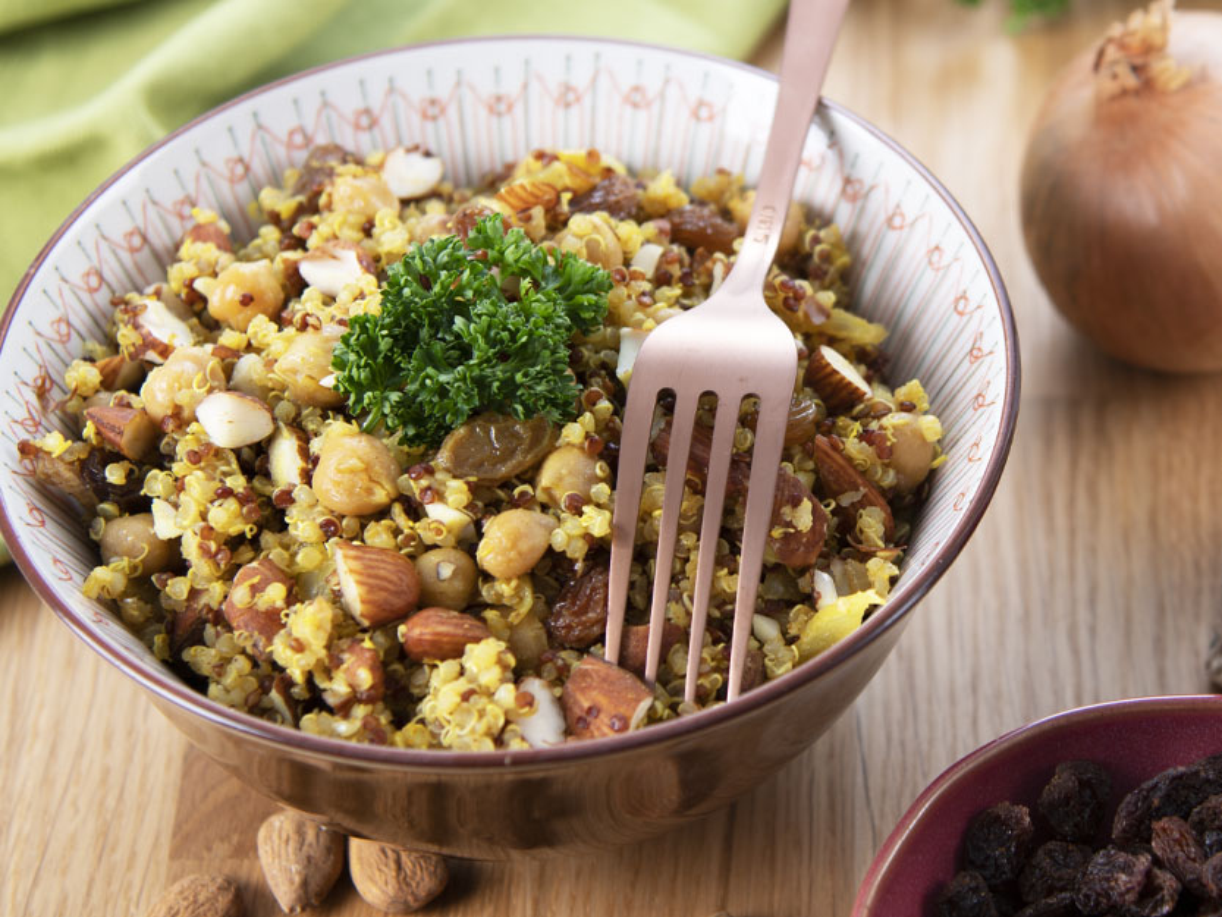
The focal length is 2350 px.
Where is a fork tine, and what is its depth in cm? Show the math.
Location: (710, 534)
Edge pixels: (688, 699), (728, 399)
Apparent size = √((728 − 688)² + (699 − 399)²) = 303 px
True size ≈ 4.5 cm
Distance = focal length × true size / apparent size = 2350 × 4.5 / 303 = 34.9 cm
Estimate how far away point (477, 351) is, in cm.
35.7
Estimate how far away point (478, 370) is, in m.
0.36
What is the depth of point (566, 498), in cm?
35.4
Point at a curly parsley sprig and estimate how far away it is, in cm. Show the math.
Location: (468, 335)
Edge pixels: (342, 391), (606, 275)
Apparent size = √((606 − 342)² + (391 − 275)²) = 288 px
True size ≈ 4.4 cm
Distance = focal length × true size / apparent size = 2350 × 4.4 / 288 = 35.9 cm
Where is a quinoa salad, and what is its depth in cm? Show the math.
Location: (464, 449)
Edge pixels: (27, 464), (935, 442)
Apparent size = √((935 − 27)² + (464 − 442)²) = 908 px
True size ≈ 14.1 cm
Distance = focal length × true size / apparent size = 2350 × 14.1 / 908 = 36.5 cm
